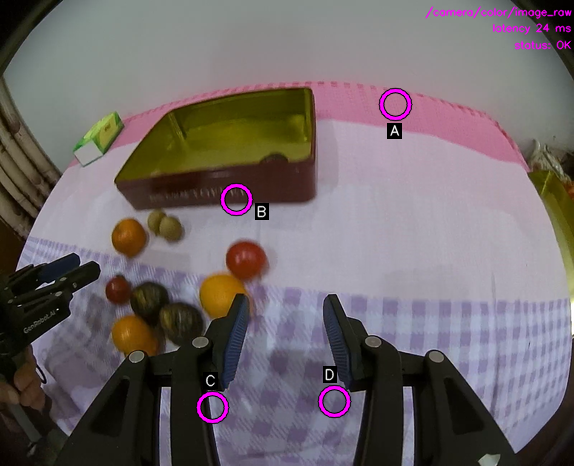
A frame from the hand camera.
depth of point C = 13 cm
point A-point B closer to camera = point B
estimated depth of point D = 12 cm
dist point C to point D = 9 cm
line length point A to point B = 31 cm
